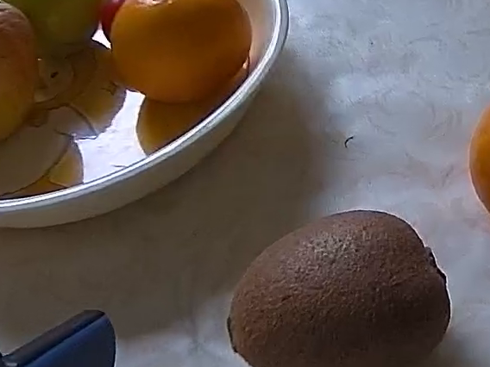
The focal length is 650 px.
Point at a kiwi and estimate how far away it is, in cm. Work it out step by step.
Location: (344, 300)
Edges: (228, 321), (444, 278)
Size in the image = sqrt((444 - 228)**2 + (321 - 278)**2) = 220 px
True size ~ 6.2 cm
Distance from the camera = focal length * true size / size in the image = 650 * 6.2 / 220 = 18.3 cm
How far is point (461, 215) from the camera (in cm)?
22.7
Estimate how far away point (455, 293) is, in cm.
20.4
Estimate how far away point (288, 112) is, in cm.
26.9
